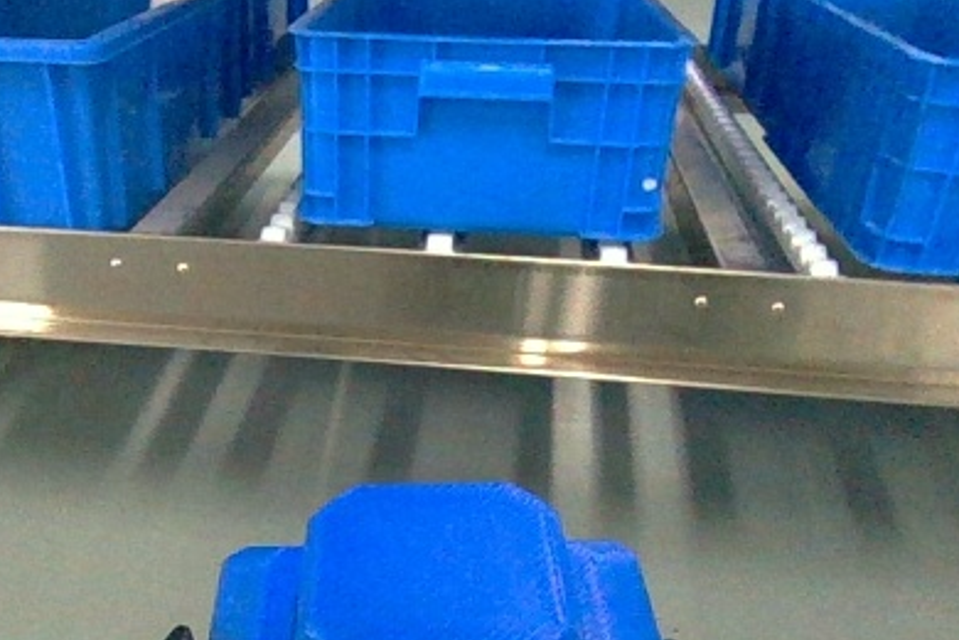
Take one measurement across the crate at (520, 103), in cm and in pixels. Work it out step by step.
True span: about 29.3 cm
Endpoints: (302, 92), (676, 112)
Span in the image = sqrt((676 - 302)^2 + (112 - 92)^2) = 375 px
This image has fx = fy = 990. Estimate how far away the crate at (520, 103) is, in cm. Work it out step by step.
Depth = focal length * true span / span in the image = 990 * 29.3 / 375 = 77.4 cm
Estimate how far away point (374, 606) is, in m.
0.073
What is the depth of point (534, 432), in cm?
117.2
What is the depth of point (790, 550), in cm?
101.2
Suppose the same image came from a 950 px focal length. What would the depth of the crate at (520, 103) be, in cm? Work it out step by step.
Depth = focal length * true span / span in the image = 950 * 29.3 / 375 = 74.2 cm
